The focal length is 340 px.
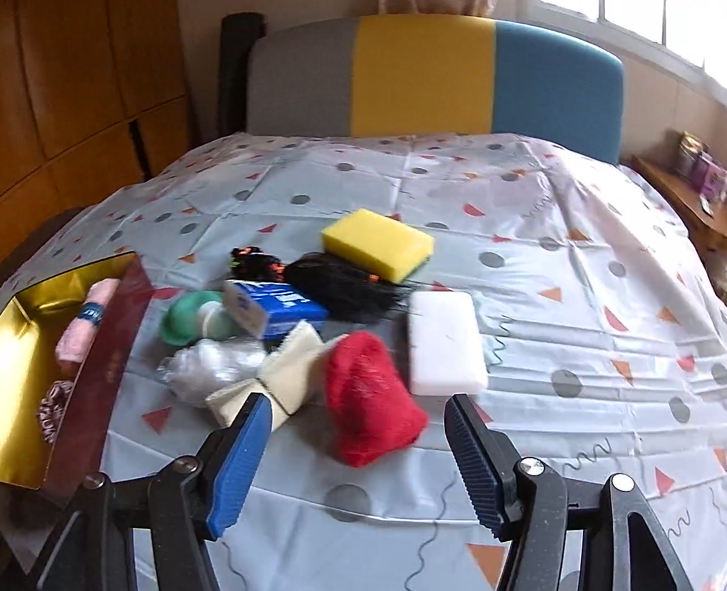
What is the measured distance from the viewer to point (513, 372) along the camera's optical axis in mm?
250

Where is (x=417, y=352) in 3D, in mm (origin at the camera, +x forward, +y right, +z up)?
(247, 40, -43)

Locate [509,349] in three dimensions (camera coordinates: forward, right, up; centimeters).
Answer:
(26.8, 12.6, -4.5)

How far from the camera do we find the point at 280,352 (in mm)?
224

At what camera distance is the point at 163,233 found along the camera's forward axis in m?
0.442

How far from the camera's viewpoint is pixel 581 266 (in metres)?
0.344

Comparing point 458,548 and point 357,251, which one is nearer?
point 458,548

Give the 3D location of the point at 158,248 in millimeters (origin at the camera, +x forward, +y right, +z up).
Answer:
(409, -291, 70)

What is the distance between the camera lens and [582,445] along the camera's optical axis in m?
0.194

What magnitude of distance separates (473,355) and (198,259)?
32.8 cm

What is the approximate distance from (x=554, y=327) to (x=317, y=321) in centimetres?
22.1

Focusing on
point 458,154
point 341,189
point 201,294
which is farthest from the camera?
point 458,154

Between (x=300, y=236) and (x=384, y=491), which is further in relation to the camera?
(x=300, y=236)

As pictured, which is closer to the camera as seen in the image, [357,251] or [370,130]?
[357,251]

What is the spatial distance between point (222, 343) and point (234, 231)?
0.799 ft

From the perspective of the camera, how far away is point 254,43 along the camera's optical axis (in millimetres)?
859

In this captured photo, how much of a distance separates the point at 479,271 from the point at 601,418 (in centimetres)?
19.8

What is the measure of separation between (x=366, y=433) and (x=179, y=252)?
0.349 m

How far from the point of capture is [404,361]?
263 millimetres

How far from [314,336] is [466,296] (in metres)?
0.139

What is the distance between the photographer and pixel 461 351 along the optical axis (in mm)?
246

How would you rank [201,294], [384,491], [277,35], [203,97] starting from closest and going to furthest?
1. [384,491]
2. [201,294]
3. [277,35]
4. [203,97]

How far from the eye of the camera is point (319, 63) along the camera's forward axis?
0.798 metres
